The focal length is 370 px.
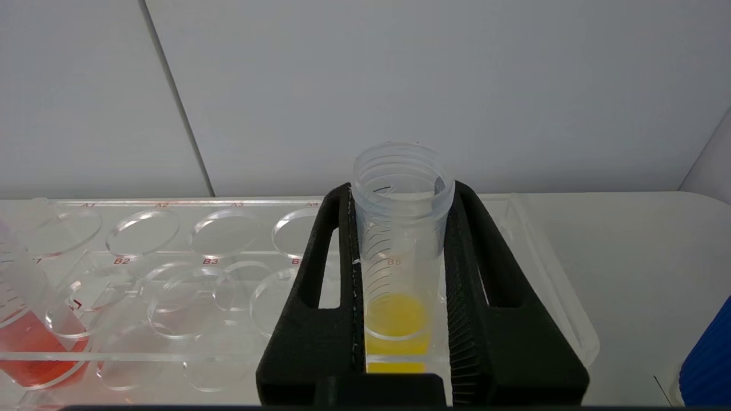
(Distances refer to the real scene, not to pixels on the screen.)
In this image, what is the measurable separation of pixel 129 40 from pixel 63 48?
1.77 inches

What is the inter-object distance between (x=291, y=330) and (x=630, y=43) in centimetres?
28.1

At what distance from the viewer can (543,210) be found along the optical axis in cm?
27.8

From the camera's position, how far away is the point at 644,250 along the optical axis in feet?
0.801

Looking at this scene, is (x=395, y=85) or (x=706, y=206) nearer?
(x=395, y=85)

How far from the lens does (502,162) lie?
0.967 feet

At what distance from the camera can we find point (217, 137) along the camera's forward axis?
281 millimetres

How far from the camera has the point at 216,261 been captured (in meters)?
0.235

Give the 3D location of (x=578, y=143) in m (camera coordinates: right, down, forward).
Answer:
(0.162, -0.052, 0.285)

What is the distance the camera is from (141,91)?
0.847 ft

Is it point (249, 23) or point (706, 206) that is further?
point (706, 206)

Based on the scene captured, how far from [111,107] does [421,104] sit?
0.734 feet

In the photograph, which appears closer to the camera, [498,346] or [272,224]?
[498,346]

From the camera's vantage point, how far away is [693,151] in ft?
0.948

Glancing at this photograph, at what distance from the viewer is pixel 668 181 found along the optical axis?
0.306 meters

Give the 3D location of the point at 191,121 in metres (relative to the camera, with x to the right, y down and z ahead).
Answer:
(-0.130, -0.065, 0.273)

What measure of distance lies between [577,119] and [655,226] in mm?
94

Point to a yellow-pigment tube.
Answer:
(400, 257)
